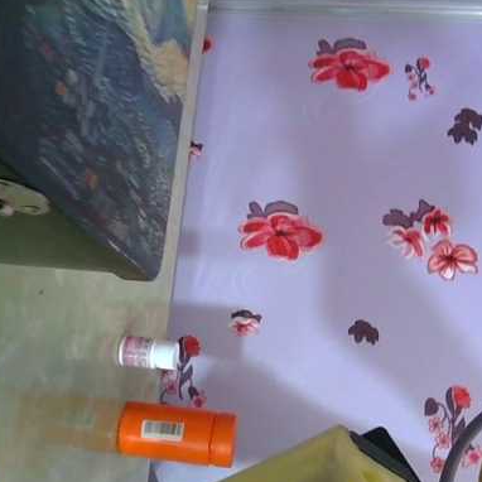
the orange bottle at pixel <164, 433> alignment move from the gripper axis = 6.5 cm left and 28.2 cm down
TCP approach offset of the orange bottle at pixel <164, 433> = 26.2 cm
